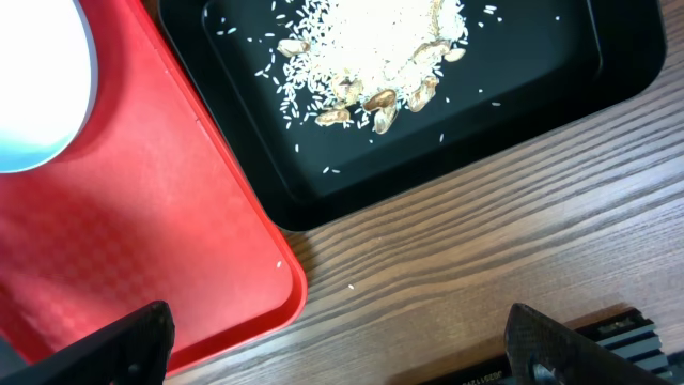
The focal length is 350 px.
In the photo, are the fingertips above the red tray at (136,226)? no
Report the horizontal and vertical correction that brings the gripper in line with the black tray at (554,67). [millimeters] 152 mm to the right, 50 mm up
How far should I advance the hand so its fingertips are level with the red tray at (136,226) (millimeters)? 191 mm
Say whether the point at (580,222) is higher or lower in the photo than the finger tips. higher
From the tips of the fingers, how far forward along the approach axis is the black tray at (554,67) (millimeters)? 189 mm
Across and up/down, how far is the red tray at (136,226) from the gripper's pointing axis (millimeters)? 180 mm to the left, 83 mm down
